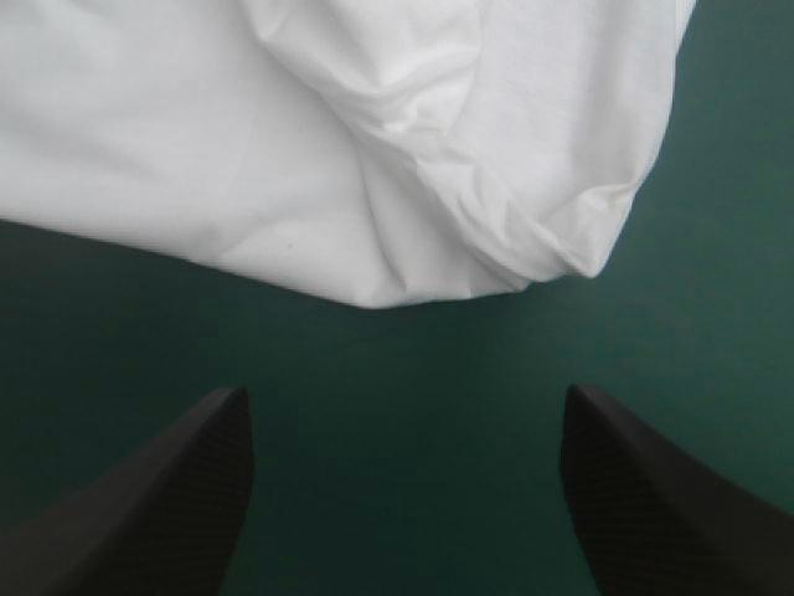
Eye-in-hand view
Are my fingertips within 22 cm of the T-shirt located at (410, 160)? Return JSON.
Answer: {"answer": true}
